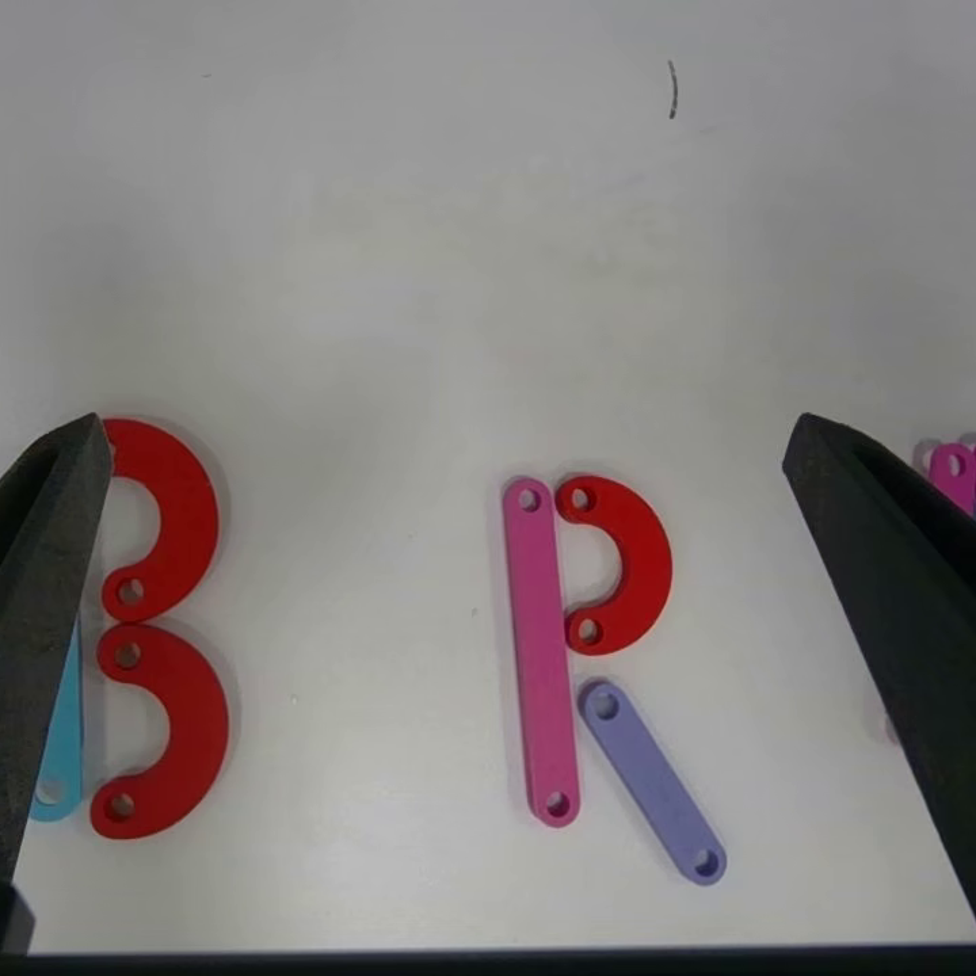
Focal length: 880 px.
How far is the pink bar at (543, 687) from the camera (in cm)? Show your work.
True span ≈ 13.1 cm
Edge pixels: (526, 478), (555, 825)
Span in the image = √((555 − 526)² + (825 − 478)²) = 348 px
Depth = focal length × true span / span in the image = 880 × 13.1 / 348 = 33.1 cm
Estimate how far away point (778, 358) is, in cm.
37.0
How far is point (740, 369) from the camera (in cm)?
36.6
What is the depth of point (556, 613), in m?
0.332
